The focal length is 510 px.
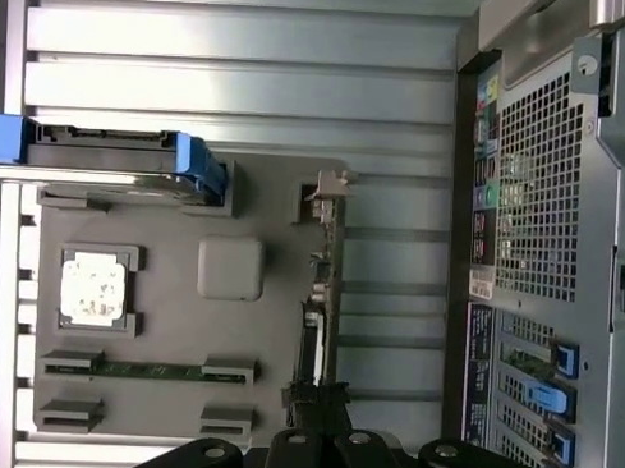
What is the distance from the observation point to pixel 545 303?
26.1cm

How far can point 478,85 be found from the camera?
0.361 meters

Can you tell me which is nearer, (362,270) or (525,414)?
(525,414)

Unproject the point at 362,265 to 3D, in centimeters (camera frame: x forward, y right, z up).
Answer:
(37.3, 3.6, -2.3)

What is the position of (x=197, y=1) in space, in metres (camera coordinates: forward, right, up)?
(0.368, -0.084, 0.170)

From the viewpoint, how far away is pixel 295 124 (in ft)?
1.217

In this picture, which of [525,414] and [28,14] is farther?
[28,14]

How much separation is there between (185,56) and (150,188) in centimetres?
18.1

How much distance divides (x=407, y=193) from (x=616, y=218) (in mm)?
175

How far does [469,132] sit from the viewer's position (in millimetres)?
362

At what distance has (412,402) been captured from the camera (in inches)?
14.68

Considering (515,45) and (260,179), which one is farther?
(260,179)

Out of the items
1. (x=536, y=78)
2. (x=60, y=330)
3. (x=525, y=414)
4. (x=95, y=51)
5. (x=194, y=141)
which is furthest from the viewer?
(x=95, y=51)

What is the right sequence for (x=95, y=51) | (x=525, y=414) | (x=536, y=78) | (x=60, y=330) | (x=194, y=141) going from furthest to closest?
1. (x=95, y=51)
2. (x=60, y=330)
3. (x=525, y=414)
4. (x=536, y=78)
5. (x=194, y=141)

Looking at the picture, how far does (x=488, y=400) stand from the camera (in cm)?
36.0

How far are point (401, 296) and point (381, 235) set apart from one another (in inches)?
1.84

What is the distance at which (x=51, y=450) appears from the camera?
359mm

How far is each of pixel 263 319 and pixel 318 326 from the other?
0.277ft

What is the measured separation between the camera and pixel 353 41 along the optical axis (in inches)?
14.68

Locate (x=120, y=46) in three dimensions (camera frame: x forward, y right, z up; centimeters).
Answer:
(36.4, -14.1, 13.7)

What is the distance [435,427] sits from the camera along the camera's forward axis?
1.223 feet

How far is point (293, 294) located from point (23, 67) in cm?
26.0

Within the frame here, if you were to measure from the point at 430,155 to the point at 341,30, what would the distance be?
11.2 cm
